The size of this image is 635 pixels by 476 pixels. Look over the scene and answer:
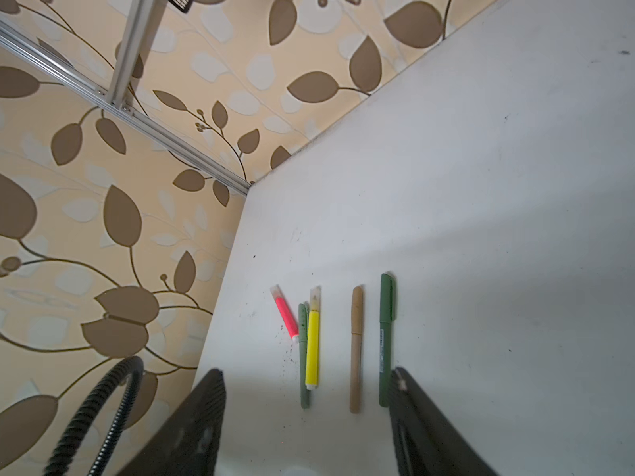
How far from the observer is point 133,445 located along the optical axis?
56.8cm

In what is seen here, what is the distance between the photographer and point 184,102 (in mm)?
662

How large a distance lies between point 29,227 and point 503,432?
0.813 m

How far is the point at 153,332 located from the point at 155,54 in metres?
0.606

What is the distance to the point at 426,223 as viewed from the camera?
349mm

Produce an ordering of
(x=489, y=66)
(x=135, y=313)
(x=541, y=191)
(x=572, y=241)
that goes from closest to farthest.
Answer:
(x=572, y=241), (x=541, y=191), (x=489, y=66), (x=135, y=313)

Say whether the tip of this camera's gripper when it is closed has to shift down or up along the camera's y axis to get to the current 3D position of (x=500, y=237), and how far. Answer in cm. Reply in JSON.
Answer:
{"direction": "up", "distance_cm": 5.0}

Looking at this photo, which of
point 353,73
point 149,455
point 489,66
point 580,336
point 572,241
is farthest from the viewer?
point 353,73

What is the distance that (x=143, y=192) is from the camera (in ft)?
2.252

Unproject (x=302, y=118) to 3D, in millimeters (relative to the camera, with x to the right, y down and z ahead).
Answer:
(-39, -280, 659)

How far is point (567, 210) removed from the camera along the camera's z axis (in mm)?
253

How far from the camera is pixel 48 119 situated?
0.572 m

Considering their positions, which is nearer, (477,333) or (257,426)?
(477,333)

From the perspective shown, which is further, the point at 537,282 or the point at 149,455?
the point at 537,282

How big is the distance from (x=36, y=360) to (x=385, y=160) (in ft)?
2.434

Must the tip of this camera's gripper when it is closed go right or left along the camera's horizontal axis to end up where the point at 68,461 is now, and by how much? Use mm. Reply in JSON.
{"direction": "left", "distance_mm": 109}

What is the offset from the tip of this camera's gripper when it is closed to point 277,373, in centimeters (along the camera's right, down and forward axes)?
(-6.0, 15.4, 33.2)

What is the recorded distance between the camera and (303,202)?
591mm

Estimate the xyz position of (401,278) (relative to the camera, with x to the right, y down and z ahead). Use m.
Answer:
(0.104, 0.046, 0.342)

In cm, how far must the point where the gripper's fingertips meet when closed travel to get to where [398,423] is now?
3.6

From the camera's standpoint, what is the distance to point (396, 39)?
49.8 cm

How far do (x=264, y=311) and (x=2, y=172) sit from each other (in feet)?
1.946

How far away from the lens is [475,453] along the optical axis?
0.065 metres

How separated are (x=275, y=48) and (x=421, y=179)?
39.4 centimetres

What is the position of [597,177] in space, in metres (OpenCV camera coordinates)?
(0.245, -0.050, 0.249)

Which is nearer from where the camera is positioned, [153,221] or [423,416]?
[423,416]

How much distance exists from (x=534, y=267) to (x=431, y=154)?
7.71 inches
